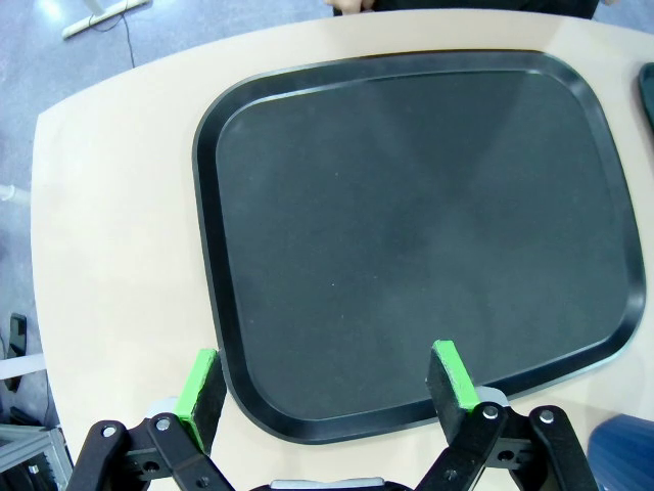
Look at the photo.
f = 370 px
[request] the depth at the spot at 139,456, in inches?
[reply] 3.2 inches.
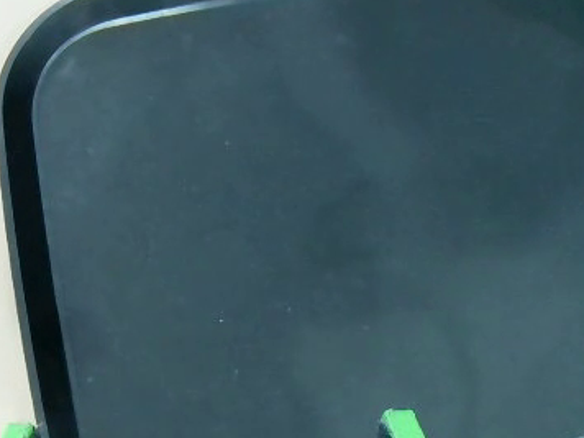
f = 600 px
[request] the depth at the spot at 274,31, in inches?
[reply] 10.7 inches.
